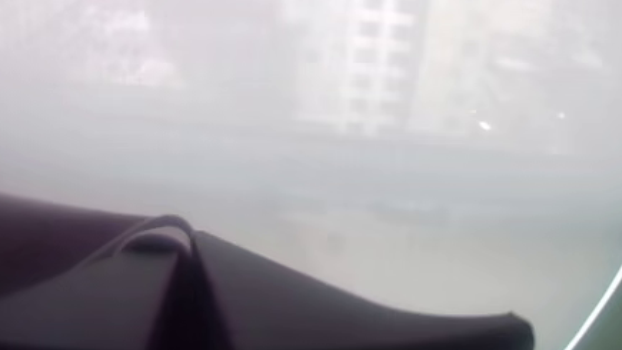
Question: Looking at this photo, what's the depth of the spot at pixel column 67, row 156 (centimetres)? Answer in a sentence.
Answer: Along the camera's viewing axis, the spot at pixel column 67, row 156 is 65.6 cm out.

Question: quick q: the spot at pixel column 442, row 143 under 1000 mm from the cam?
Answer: Yes

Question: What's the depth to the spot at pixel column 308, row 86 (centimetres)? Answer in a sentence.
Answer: The z-distance from the camera to the spot at pixel column 308, row 86 is 58.5 cm.

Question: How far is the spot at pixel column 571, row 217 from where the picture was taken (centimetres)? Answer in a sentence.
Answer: The camera sees the spot at pixel column 571, row 217 at a depth of 68.5 cm.

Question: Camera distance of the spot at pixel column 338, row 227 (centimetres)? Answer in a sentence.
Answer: The depth of the spot at pixel column 338, row 227 is 70.9 cm.

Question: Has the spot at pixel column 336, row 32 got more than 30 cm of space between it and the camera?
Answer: Yes

